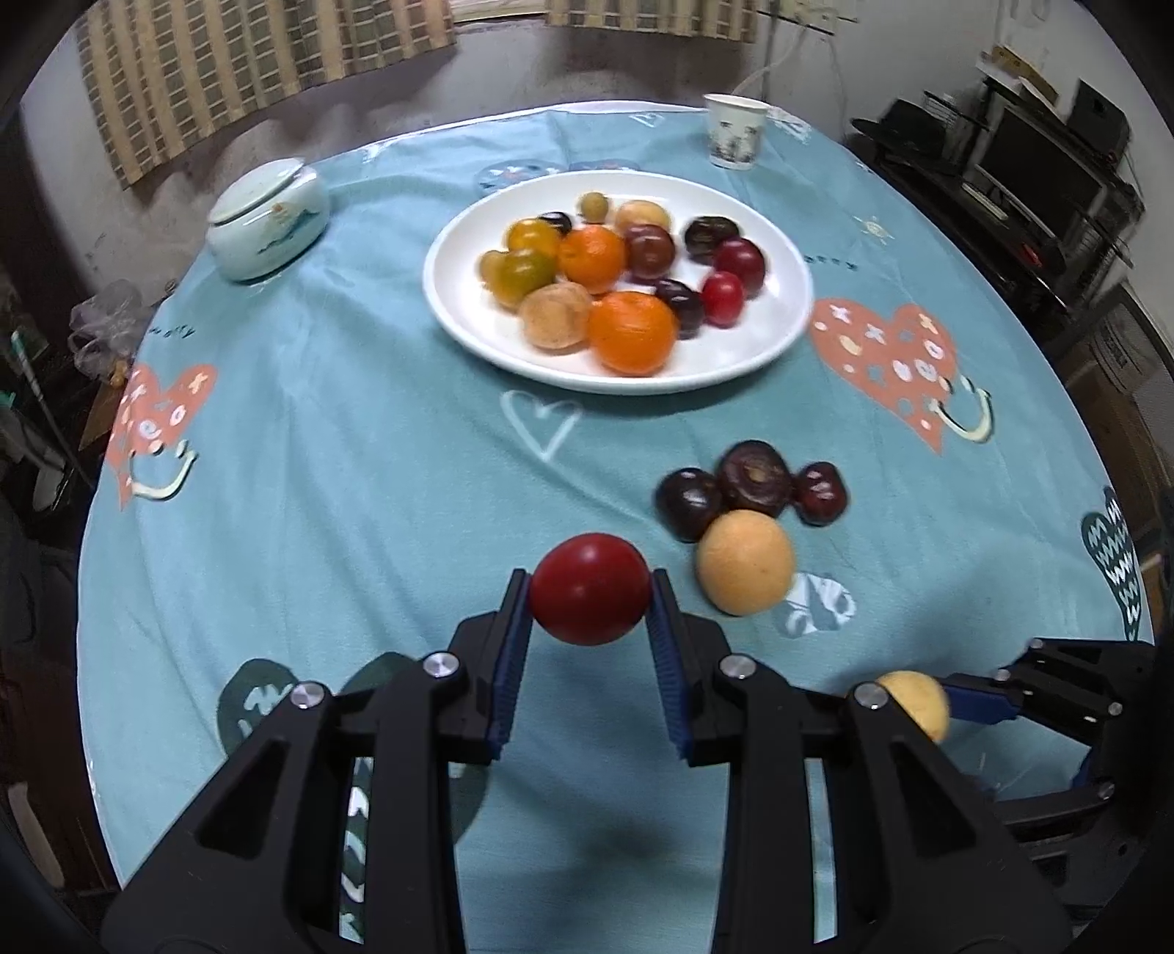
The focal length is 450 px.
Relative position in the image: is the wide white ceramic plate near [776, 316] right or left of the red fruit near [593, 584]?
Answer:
Right.
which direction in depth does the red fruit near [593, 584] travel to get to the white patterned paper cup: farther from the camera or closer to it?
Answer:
Farther.
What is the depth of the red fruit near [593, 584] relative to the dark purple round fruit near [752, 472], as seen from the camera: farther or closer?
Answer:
Closer.
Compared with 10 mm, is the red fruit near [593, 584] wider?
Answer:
Yes.
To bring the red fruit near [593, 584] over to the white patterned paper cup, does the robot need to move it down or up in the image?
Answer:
Up.
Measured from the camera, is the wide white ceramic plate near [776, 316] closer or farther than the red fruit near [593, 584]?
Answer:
Farther.
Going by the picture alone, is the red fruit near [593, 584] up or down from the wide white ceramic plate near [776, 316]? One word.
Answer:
Down.
